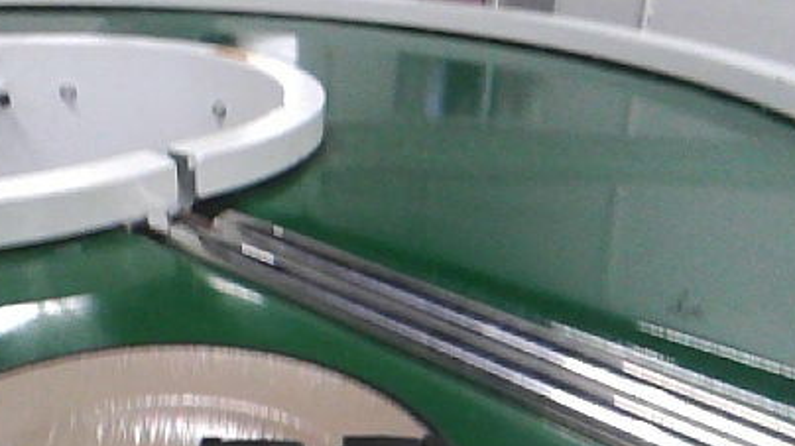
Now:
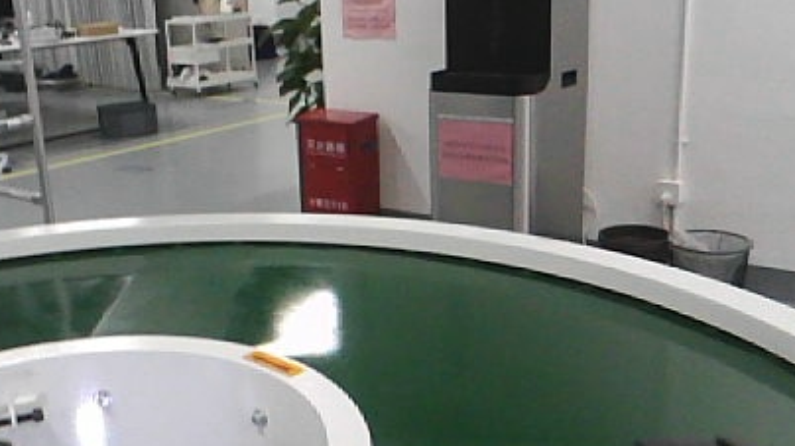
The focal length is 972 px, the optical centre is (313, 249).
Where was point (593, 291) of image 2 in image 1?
[546, 51]
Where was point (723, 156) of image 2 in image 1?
[685, 29]
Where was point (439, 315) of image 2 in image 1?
[398, 57]
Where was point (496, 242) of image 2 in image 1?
[462, 13]
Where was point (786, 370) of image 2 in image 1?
[718, 96]
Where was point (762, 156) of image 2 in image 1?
[723, 29]
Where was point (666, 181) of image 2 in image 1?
hidden
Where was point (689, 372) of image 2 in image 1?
[629, 94]
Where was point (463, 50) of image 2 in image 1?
out of view
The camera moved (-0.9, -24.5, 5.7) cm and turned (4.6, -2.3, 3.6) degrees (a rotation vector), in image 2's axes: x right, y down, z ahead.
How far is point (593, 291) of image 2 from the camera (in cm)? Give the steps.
Match in image 1: (546, 51)
Lens distortion: small
With the camera's turn undone = (546, 51) rotated by (-4.6, 2.3, -3.6) degrees = (574, 114)
Parallax in y = 114 − 291 = -177 px
Pixels from centre = 114 − 249 = -135 px
Depth = (focal length × move down − pixels from centre × move ahead) ÷ parallax = (972 × (-24.5) − (-135) × 5.7) ÷ (-177) = (-23814 − (-769.5)) ÷ (-177) = -23044.5 ÷ (-177) = 130.2 cm
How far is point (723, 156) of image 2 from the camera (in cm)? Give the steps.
Match in image 1: (685, 29)
Lens distortion: small
With the camera's turn undone = (685, 29) rotated by (-4.6, 2.3, -3.6) degrees = (712, 83)
Parallax in y = 83 − 156 = -73 px
Pixels from centre = 83 − 249 = -166 px
Depth = (focal length × move down − pixels from centre × move ahead) ÷ parallax = (972 × (-24.5) − (-166) × 5.7) ÷ (-73) = (-23814 − (-946.2)) ÷ (-73) = -22867.8 ÷ (-73) = 313.3 cm
